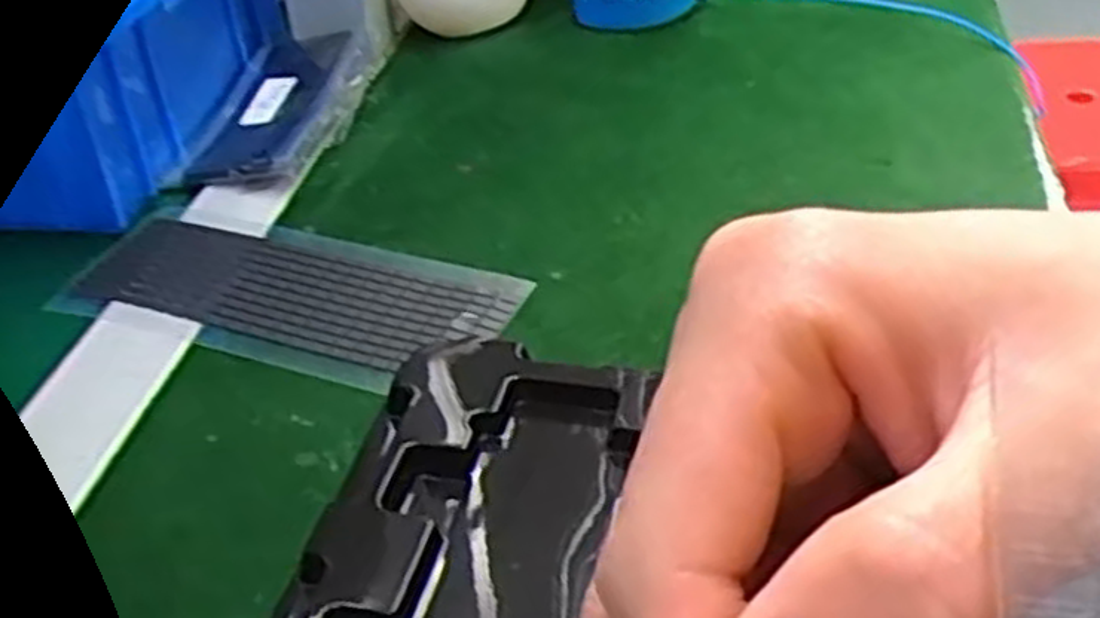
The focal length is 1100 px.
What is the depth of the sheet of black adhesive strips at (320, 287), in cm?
39.2
